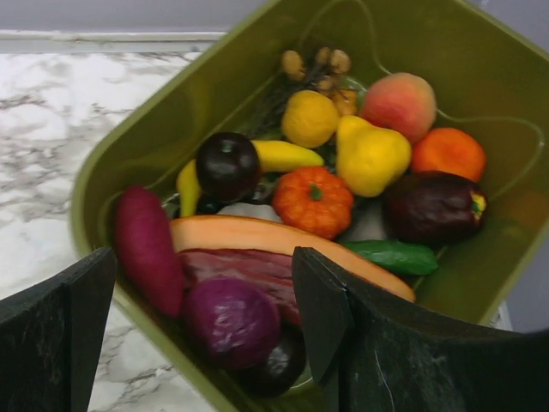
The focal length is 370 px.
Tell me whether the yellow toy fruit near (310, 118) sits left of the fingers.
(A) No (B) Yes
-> (A)
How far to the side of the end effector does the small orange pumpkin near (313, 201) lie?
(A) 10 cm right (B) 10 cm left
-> (A)
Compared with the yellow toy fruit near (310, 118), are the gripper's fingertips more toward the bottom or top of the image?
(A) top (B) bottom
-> (B)
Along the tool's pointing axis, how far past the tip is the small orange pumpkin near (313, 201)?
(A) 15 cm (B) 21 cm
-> (A)
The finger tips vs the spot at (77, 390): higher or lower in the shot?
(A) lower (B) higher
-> (B)
